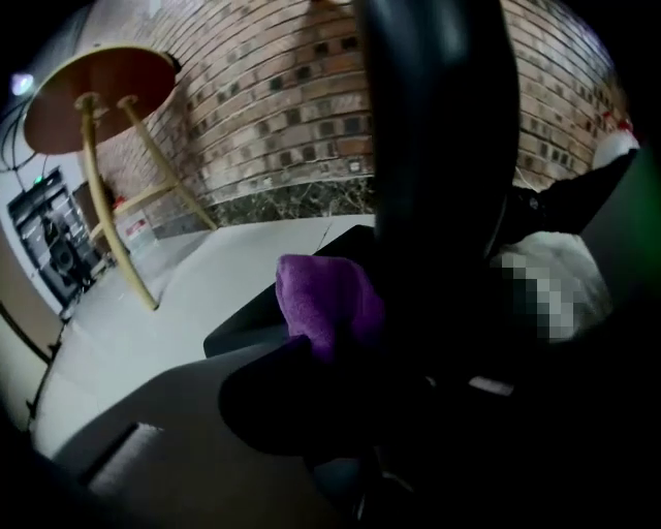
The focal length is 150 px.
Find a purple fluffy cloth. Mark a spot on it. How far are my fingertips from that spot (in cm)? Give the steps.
Where the fingertips would meet: at (337, 333), depth ≈ 11.0 cm
Purple fluffy cloth: at (324, 294), depth ≈ 10.2 cm
Ahead = object depth − fingertip depth = 10.2 − 11.0 = -0.8 cm
Right of the fingertips ≈ -0.9 cm
Down from the fingertips ≈ -3.1 cm
Distance = √(ahead² + right² + down²) = √((-0.8)² + (-0.9)² + (-3.1)²) = 3.3 cm
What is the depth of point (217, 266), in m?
0.40
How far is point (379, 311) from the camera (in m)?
0.11
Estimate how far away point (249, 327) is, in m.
0.17
